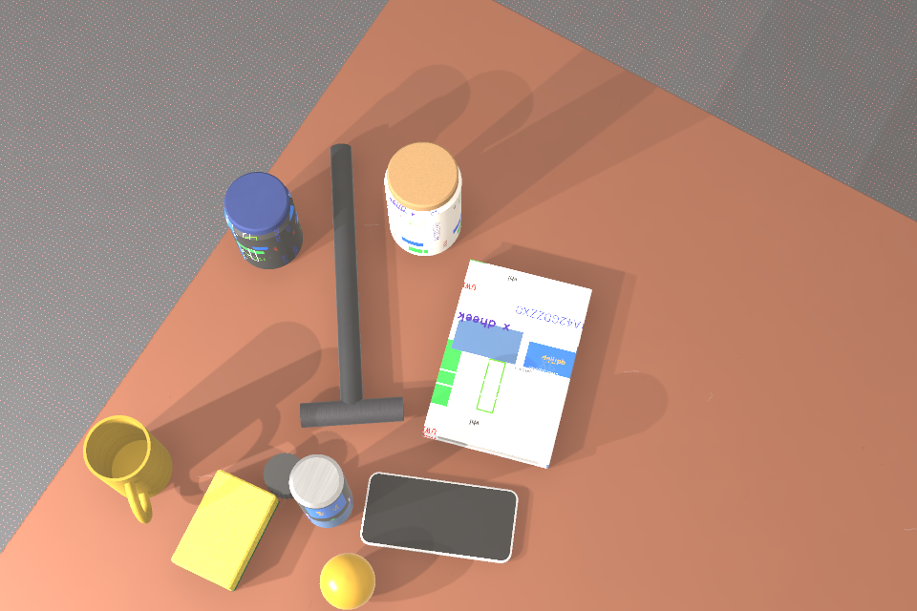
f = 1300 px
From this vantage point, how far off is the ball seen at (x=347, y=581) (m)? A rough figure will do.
Approximately 1.3 m.
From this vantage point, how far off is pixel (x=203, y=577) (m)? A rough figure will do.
Depth: 1.3 m.
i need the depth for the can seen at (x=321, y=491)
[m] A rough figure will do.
Its depth is about 1.3 m.
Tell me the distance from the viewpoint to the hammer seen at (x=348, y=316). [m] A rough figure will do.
Looks like 1.4 m.
